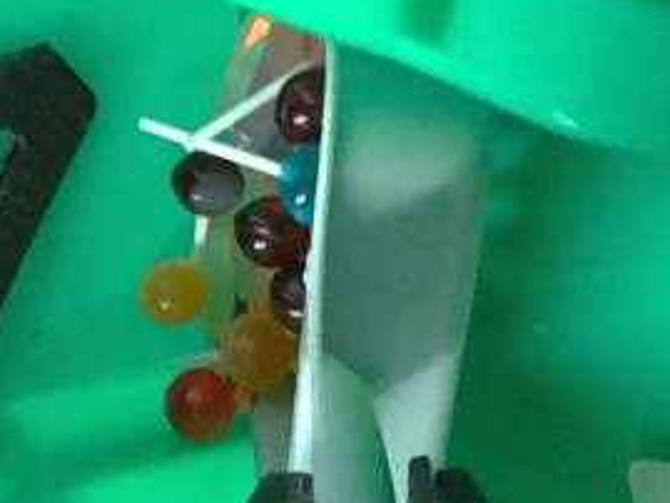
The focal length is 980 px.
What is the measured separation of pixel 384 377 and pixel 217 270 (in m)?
0.094

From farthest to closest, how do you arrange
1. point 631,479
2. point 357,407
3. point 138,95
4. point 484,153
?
point 138,95, point 631,479, point 484,153, point 357,407

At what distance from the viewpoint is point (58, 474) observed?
0.616 feet

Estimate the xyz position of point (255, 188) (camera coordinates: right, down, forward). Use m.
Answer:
(-0.016, -0.013, 0.195)

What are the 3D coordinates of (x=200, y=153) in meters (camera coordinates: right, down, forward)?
(-0.027, -0.020, 0.193)

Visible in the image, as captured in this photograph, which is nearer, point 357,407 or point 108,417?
point 357,407

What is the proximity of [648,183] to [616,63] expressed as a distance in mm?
86

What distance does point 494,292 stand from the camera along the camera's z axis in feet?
0.554

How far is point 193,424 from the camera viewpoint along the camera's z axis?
197mm

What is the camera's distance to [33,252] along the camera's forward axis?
18.6cm

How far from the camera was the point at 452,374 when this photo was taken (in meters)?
0.124

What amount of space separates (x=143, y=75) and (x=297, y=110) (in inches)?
1.28

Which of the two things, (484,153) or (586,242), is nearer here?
(484,153)

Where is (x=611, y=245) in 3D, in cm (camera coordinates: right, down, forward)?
(4.3, -0.1, 15.1)

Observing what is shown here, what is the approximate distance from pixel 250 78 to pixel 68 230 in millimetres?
46

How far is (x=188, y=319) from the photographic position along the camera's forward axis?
8.26 inches

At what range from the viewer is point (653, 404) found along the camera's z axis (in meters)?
0.151

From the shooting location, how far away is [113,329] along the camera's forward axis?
0.669 feet

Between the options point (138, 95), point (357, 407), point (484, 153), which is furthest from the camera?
point (138, 95)

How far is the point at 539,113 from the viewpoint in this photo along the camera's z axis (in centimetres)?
6.6

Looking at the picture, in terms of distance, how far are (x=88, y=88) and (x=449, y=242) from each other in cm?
8.3

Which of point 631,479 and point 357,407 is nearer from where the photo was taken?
point 357,407
